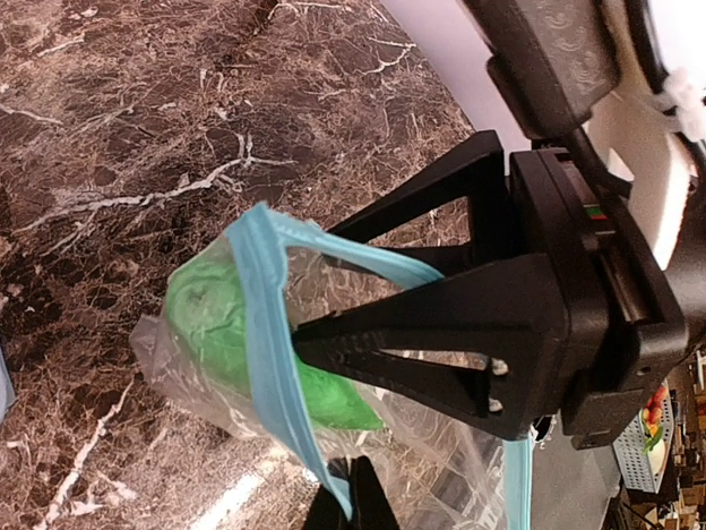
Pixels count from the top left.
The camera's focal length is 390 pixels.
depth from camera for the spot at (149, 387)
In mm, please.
207mm
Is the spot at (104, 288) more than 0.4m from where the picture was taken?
No
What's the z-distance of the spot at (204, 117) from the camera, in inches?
11.1in
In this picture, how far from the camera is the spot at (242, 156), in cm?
29.5cm
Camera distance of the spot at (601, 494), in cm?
54.3cm
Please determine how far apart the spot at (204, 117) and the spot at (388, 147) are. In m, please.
0.205m
